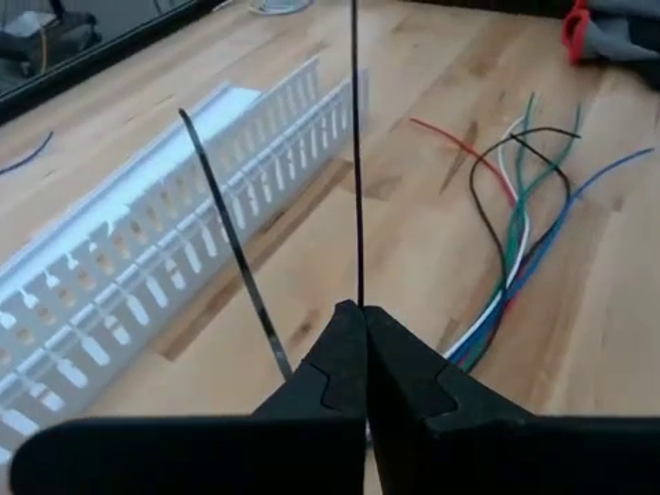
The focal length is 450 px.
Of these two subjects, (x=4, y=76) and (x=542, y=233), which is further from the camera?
(x=4, y=76)

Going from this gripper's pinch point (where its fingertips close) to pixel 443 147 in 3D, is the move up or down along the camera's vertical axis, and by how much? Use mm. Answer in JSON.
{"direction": "up", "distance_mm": 98}

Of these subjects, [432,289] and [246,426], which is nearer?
[246,426]

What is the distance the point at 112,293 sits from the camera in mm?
215

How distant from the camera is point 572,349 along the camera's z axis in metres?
0.223

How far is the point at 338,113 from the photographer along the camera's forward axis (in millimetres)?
338

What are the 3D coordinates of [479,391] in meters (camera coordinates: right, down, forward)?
(0.022, 0.021, 0.065)

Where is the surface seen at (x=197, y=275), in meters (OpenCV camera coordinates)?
(-0.079, 0.017, 0.263)

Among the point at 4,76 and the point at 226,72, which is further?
the point at 4,76

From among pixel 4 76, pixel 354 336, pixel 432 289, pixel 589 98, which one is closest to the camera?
pixel 354 336

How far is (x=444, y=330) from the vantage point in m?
0.237

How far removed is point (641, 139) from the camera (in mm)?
333

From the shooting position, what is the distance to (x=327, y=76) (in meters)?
0.448

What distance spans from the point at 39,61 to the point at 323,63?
2778mm

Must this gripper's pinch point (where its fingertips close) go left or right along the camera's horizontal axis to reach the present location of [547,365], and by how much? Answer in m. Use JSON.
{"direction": "right", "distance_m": 0.098}

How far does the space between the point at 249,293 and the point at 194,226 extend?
2.01 inches

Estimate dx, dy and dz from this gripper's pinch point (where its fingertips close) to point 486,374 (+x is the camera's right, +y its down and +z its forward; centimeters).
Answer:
(6.8, 4.2, 10.8)

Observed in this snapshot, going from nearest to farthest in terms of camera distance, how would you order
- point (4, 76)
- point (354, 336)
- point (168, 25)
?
point (354, 336), point (168, 25), point (4, 76)

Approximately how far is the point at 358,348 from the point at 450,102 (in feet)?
1.174

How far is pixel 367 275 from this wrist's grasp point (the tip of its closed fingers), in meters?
0.158

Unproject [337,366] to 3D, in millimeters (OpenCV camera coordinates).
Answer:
(1, 19, 73)

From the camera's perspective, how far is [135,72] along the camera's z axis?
49.9 cm

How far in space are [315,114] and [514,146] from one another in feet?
0.507

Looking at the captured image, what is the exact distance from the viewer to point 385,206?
308 millimetres

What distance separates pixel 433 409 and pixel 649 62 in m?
0.454

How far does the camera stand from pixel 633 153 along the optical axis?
1.058 ft

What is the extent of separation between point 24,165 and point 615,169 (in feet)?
1.563
